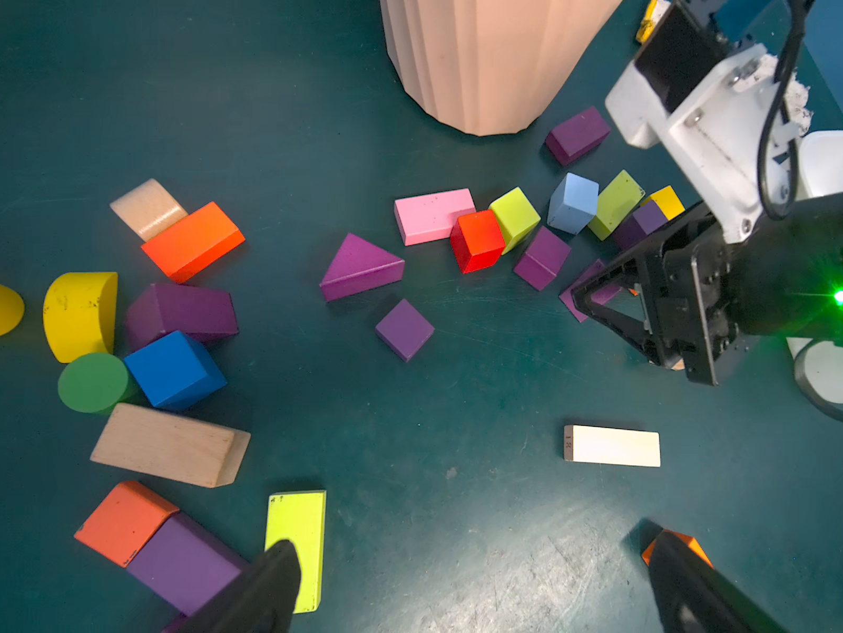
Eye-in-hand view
**Should the gripper move right or left so that it ends up closer to the purple brick at pixel x=185, y=565?**
left

**Avoiding the purple brick at pixel x=185, y=565: gripper up or down in frame?**
up

**Answer up or down. In the frame, which way is the cube at pixel x=175, y=370 from the purple brick at pixel x=185, y=565?**
up

**Say left or right: where is the cube at pixel x=175, y=370 relative to the gripper in the picture?**
left

**If the gripper were moved 2 inches forward, would its fingertips stop short of the cube at pixel x=175, y=370? (Y/N)**
Y

